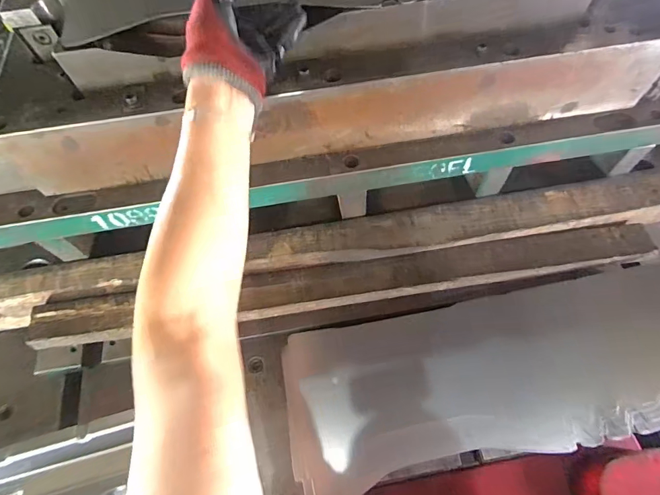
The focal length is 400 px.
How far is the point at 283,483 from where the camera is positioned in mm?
581

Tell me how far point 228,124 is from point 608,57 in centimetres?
47.4

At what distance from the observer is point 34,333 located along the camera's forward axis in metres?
0.590

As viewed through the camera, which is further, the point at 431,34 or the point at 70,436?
the point at 70,436

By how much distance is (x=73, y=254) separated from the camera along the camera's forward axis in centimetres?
63.2

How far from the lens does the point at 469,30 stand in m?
0.472

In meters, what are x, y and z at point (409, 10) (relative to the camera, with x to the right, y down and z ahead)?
(0.092, -0.275, 0.468)

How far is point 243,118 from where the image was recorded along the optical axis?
36.5 centimetres

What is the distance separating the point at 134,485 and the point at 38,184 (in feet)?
1.546

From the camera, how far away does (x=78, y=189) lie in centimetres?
56.5

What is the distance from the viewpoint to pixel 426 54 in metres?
0.505

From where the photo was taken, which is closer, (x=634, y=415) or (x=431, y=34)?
(x=431, y=34)

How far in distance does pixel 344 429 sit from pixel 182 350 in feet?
1.108

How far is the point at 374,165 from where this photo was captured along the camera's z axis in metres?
0.578

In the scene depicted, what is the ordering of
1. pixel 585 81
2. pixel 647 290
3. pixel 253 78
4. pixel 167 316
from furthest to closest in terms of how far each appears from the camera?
pixel 647 290 > pixel 585 81 > pixel 253 78 > pixel 167 316

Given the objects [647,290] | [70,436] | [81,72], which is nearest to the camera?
[81,72]

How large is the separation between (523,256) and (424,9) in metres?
0.398

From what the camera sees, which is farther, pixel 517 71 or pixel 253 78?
pixel 517 71

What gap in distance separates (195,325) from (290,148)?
324 millimetres

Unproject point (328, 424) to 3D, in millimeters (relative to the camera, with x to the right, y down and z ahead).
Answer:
(-2, 239, 545)

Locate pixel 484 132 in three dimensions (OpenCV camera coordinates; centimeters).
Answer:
(22.1, -16.6, 57.7)

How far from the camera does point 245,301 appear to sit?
610 millimetres

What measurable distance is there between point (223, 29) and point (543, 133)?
478 millimetres
